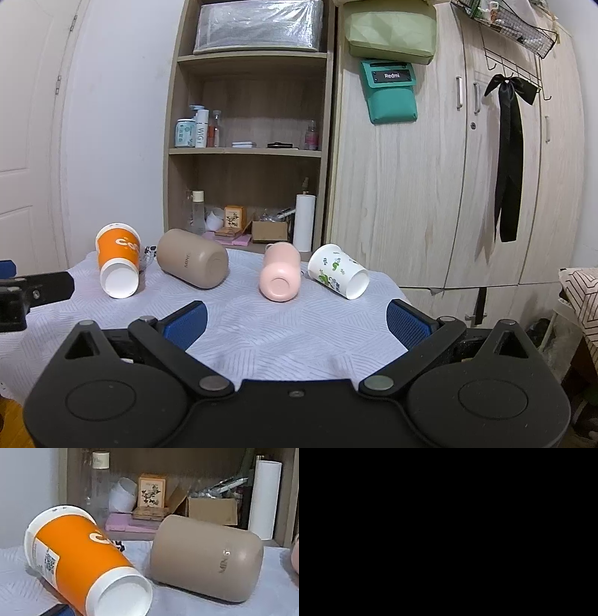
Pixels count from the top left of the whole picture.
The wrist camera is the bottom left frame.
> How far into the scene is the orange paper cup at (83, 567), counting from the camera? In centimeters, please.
Approximately 33.2 centimeters.
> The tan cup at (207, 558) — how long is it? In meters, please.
Approximately 0.113 meters.
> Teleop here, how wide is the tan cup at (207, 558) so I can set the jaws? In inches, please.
2.9 inches or so.
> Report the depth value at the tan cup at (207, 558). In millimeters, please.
391 millimeters or so.
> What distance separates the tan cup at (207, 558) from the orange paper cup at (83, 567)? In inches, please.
Approximately 4.8 inches.
